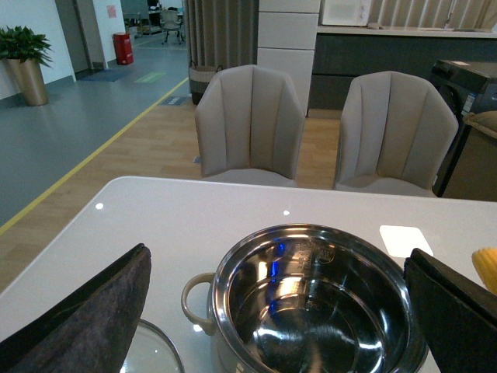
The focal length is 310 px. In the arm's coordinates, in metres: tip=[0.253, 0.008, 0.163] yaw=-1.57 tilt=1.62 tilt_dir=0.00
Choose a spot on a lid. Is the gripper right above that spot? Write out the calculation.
Lid: pixel (152, 353)
Where the gripper would land: below the image
Gap right in the image ≈ -0.128 m
Gap up in the image ≈ 0.194 m
Image right, in the arm's axes = (cos(yaw), sin(yaw)) = (cos(-1.57), sin(-1.57)) = (0.001, -1.000)
Image up, in the arm's axes = (-sin(yaw), cos(yaw)) = (1.000, 0.001)
Move = gap right × image right + gap up × image up = -0.128 × (0.001, -1.000) + 0.194 × (1.000, 0.001) = (0.194, 0.128) m
Target = tip + move = (0.253, 0.008) + (0.194, 0.128) = (0.447, 0.136) m
Length of the move = √(0.194² + 0.128²) = 0.232 m
Lined up (within 0.02 m)? 0.232 ≥ 0.02, so no
